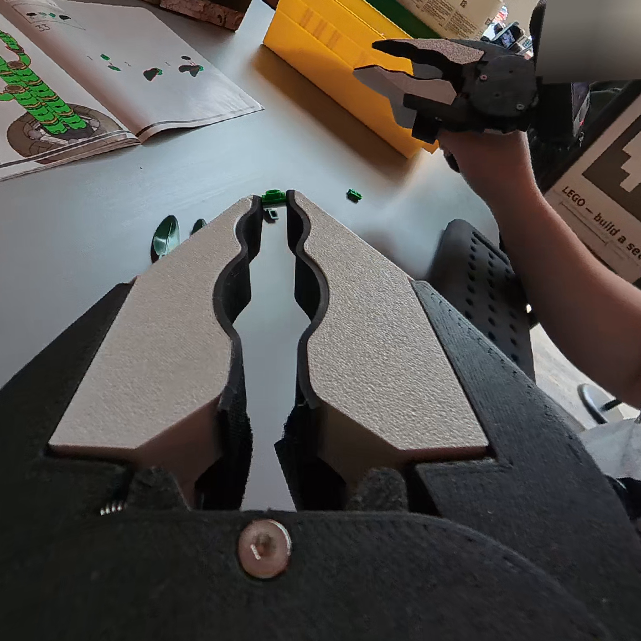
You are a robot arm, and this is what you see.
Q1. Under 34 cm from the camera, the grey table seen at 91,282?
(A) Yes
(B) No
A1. A

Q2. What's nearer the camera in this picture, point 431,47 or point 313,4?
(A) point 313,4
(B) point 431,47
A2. B

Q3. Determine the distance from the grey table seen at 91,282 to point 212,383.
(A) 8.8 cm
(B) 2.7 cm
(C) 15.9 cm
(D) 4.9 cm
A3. C

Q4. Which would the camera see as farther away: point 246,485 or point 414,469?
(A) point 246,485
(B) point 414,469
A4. A

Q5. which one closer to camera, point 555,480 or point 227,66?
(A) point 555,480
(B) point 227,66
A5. A

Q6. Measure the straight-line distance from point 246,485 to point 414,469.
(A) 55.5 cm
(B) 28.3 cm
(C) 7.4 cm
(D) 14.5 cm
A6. D

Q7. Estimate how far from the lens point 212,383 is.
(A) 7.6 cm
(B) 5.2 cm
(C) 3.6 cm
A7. A

